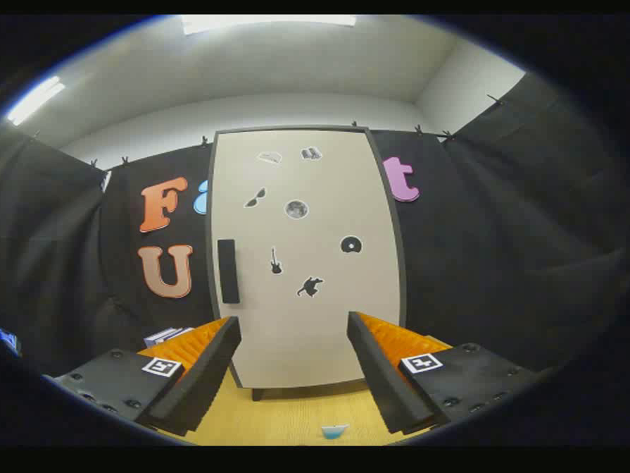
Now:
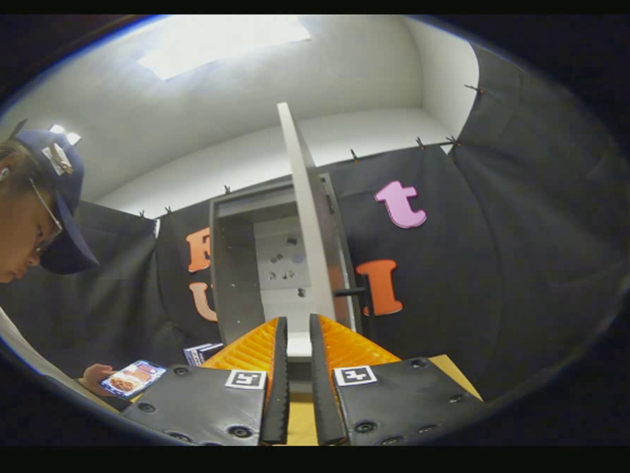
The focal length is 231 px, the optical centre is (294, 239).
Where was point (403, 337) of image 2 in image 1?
hidden
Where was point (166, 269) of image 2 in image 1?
[110, 229]
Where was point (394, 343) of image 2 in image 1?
hidden
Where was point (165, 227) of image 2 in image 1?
[116, 179]
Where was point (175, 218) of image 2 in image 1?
[131, 170]
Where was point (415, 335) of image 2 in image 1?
hidden
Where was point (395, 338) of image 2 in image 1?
hidden
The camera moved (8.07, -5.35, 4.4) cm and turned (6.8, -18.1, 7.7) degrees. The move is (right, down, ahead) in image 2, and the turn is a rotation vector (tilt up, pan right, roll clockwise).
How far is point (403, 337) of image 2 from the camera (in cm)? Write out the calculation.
Match in image 1: hidden, so can't triangulate
Depth by eye ≈ 72.2 cm
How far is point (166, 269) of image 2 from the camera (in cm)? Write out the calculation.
Match in image 1: (110, 229)
Lens distortion: too large to triangulate
Depth by eye ≈ 111.6 cm
